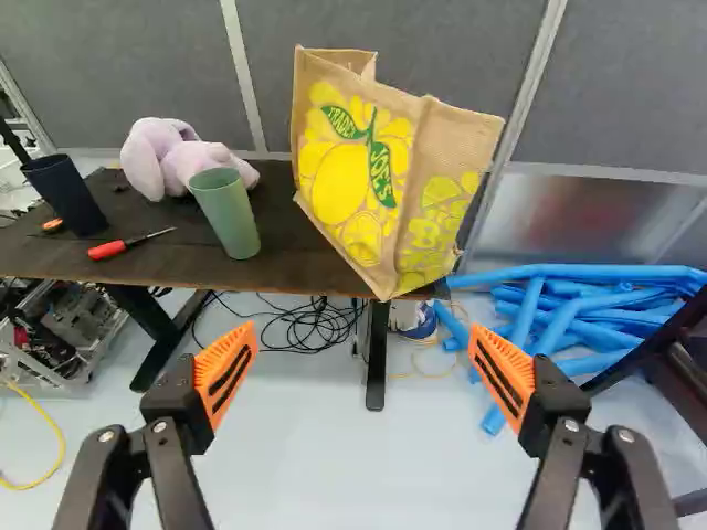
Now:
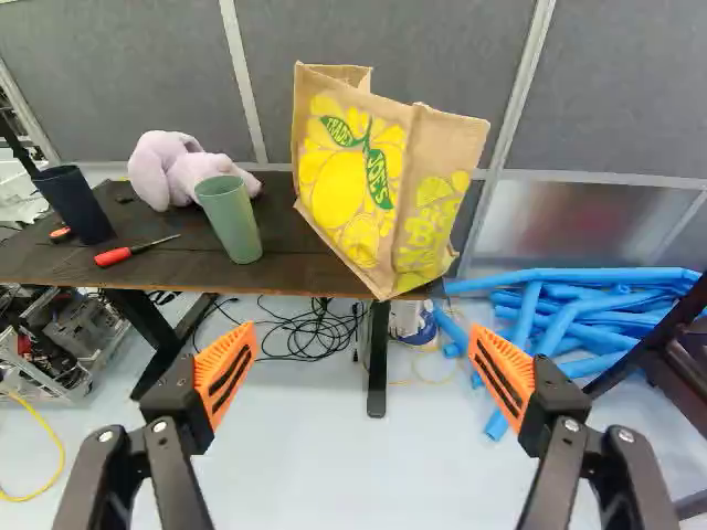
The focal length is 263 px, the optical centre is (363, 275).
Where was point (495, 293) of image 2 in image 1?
[497, 287]
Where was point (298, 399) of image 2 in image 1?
[297, 391]
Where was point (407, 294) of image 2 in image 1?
[409, 294]
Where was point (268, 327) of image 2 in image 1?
[268, 318]
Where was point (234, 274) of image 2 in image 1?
[233, 271]
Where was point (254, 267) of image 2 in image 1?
[253, 265]
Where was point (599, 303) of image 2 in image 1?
[601, 300]
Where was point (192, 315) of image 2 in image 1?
[191, 305]
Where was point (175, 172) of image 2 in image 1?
[169, 162]
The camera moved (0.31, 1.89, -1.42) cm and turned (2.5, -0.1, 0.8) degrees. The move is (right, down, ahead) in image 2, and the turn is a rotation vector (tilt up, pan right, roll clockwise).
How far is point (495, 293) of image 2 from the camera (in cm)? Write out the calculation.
Match in image 1: (497, 287)
Lens distortion: small
With the camera's turn undone = (497, 287) rotated by (-2.5, 0.1, -0.8) degrees = (498, 297)
Shift in y = 297 − 293 = 4 px, too small to triangulate
Depth ≈ 123.6 cm
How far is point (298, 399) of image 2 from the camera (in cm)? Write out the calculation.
Match in image 1: (297, 391)
Lens distortion: small
With the camera's turn undone = (297, 391) rotated by (-2.5, 0.1, -0.8) degrees = (298, 406)
Shift in y = 406 − 399 = 7 px, too small to triangulate
Depth ≈ 96.0 cm
